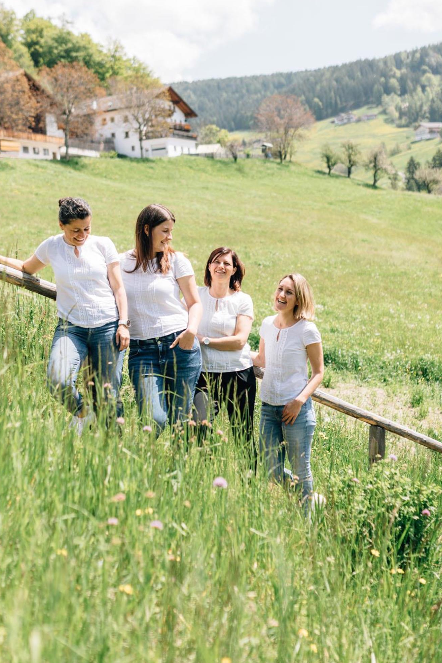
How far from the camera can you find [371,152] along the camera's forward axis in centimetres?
7303

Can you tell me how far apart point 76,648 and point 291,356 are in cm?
359

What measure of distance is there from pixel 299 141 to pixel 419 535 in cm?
7365

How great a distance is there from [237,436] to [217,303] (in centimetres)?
121

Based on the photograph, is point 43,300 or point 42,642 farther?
point 43,300

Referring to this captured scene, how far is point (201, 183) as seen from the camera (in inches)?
2041

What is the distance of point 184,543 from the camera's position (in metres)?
2.35

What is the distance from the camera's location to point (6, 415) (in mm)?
2658

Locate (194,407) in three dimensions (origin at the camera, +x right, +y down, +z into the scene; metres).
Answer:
(-0.21, 0.58, 4.71)

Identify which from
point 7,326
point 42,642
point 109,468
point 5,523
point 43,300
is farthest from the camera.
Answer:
point 43,300

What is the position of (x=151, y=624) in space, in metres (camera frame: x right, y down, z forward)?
(-0.23, 0.95, 2.05)

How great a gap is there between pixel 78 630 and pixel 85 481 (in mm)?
731

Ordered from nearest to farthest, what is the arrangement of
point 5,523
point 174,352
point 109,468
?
point 5,523
point 109,468
point 174,352

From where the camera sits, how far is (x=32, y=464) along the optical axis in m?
2.42

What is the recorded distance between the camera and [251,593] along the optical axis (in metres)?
2.42

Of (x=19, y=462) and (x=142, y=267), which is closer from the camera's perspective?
(x=19, y=462)

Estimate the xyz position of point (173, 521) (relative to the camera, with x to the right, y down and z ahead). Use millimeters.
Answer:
(-204, 787, 2588)

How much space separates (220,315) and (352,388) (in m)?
7.11

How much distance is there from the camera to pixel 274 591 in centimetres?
252

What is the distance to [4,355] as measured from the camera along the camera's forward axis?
2.81 metres

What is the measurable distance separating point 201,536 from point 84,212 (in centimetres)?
281

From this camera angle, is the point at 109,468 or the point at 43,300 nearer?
the point at 109,468

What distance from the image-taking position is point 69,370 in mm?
4019
